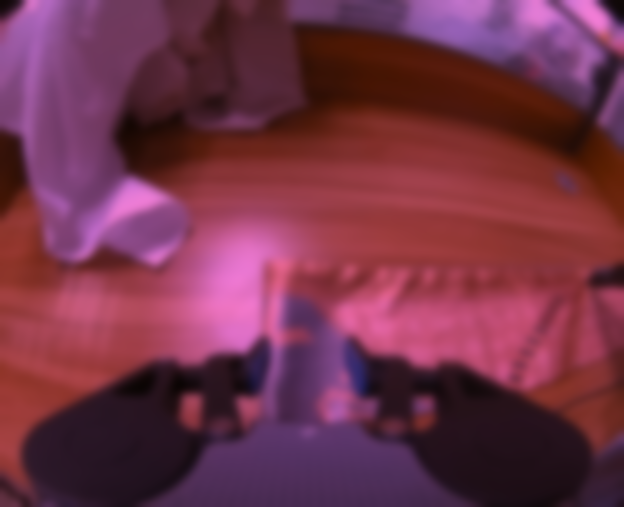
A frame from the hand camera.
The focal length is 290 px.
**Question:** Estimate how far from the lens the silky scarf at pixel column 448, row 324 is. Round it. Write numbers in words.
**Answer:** Twenty-three centimetres.

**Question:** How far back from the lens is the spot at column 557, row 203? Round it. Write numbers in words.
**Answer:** Thirty-four centimetres.

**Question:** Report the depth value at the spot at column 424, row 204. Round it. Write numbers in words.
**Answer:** Thirty centimetres.

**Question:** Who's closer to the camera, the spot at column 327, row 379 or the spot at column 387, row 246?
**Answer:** The spot at column 327, row 379.

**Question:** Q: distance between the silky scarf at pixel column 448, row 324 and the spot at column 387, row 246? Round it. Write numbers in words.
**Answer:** Nine centimetres.

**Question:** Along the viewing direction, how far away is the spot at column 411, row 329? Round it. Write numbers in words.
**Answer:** Twenty-two centimetres.

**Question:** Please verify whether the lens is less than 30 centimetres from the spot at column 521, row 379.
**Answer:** Yes.

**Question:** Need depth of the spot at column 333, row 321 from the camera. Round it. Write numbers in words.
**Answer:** Twenty-two centimetres.

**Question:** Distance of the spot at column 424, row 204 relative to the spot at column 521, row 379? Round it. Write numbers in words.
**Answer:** Twenty-one centimetres.

